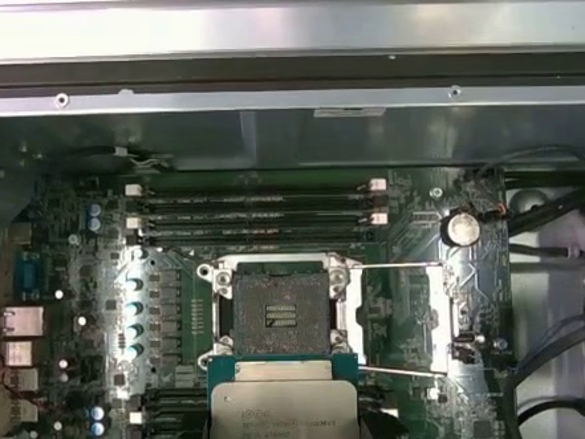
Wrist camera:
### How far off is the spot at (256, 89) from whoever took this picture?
18.5 centimetres

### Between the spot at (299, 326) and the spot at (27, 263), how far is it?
17.3 centimetres

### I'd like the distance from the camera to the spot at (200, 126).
24.8 centimetres

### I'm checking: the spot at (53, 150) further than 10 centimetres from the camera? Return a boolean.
true

